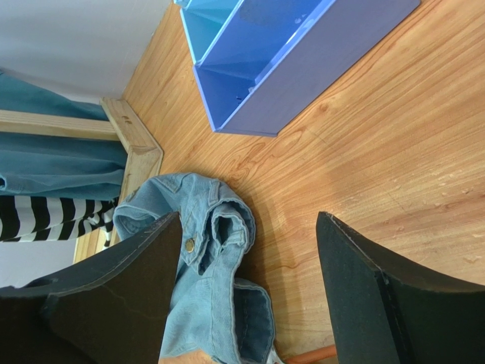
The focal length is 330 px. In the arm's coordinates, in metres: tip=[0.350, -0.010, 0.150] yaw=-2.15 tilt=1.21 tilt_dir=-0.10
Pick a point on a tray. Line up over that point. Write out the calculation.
Tray: at (294, 60)
Going straight down, the gripper lands at: (395, 214)
Error right in the picture ≈ -0.036 m
Error up in the picture ≈ 0.109 m
Picture right, in the arm's axes = (cos(yaw), sin(yaw)) = (cos(-2.15), sin(-2.15)) = (-0.547, -0.837)
Picture up, in the arm's axes = (-sin(yaw), cos(yaw)) = (0.837, -0.547)
Move = error right · picture right + error up · picture up = -0.036 · (-0.547, -0.837) + 0.109 · (0.837, -0.547) = (0.111, -0.029) m
Goal = tip + move = (0.350, -0.010) + (0.111, -0.029) = (0.461, -0.039) m
Length of the move = √(0.111² + (-0.029)²) = 0.115 m
Lined up before the move (within 0.02 m)? 0.115 ≥ 0.02, so no
